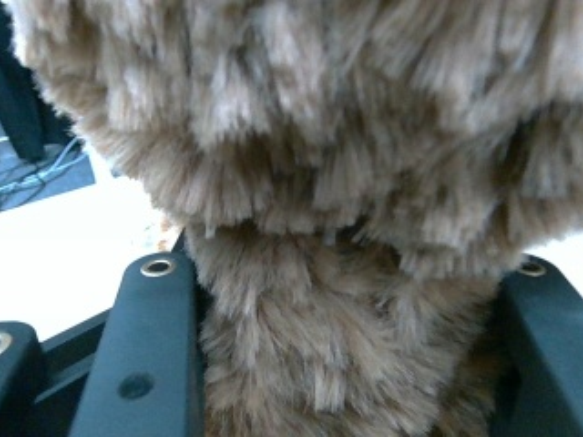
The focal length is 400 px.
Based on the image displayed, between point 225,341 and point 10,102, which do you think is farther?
point 10,102

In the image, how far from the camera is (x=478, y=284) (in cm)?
7.4

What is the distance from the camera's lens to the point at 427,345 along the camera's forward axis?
7.4 centimetres

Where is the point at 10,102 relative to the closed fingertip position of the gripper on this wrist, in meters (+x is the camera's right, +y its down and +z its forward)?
(-1.205, -0.489, 1.576)

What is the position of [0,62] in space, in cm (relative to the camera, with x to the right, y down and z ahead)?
(-117.8, -63.2, 160.3)

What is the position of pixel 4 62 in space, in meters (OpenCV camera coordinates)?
(-1.171, -0.636, 1.613)

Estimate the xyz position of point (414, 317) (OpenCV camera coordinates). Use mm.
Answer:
(23, 18, 73)

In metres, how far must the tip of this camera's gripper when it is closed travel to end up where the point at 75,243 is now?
0.336

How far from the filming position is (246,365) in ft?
0.245

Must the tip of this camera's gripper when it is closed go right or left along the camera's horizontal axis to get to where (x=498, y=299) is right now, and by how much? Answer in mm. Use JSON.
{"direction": "right", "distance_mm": 34}

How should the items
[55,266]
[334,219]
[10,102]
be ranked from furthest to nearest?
[10,102] > [55,266] > [334,219]

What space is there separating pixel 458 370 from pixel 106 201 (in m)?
0.421

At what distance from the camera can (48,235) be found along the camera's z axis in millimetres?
380

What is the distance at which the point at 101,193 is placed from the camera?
43.9 cm

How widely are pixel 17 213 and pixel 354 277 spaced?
0.449m

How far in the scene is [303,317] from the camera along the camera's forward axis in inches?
2.88

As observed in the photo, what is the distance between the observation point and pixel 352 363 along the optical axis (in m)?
0.074

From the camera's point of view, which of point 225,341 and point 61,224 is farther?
point 61,224

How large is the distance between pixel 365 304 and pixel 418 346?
0.042ft

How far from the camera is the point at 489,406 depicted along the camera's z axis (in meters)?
0.077

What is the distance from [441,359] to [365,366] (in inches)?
0.59

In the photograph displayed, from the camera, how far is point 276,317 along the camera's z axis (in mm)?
73

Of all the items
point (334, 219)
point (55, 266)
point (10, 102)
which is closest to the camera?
point (334, 219)

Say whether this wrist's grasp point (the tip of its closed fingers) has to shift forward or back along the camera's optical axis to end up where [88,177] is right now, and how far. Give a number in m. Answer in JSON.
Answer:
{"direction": "forward", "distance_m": 1.662}

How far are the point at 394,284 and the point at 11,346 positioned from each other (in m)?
0.065
